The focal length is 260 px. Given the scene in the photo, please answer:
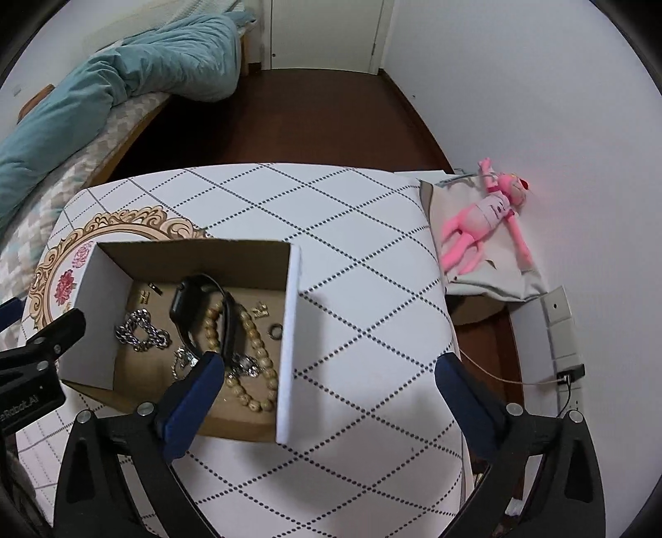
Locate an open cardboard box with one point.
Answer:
(290, 331)

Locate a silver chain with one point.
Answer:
(143, 333)

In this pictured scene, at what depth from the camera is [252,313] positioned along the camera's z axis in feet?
0.66

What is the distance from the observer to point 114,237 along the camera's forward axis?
0.724 ft

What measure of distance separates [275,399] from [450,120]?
3.762 feet

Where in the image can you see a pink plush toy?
[484, 219]

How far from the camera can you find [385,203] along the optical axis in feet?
0.89

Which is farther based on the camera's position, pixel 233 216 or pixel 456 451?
pixel 233 216

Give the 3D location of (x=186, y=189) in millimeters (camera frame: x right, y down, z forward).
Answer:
(-171, -110, 257)

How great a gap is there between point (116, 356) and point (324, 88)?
1.73 meters

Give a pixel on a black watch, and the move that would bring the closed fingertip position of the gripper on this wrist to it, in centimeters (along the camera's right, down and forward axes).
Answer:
(195, 311), offset (-10.9, -1.3, 5.5)

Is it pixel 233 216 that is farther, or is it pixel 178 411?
pixel 233 216

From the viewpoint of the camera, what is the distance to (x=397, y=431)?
172mm

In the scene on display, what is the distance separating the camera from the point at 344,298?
21.8 centimetres

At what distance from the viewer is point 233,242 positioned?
154 mm

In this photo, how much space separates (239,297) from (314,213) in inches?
4.48

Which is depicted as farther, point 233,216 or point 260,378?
point 233,216

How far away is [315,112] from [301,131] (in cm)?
22.3

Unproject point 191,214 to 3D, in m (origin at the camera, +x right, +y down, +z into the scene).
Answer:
(-0.150, -0.073, 0.242)

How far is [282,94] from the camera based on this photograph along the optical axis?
121.3 centimetres

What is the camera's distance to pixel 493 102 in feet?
1.79

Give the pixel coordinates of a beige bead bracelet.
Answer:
[267,373]
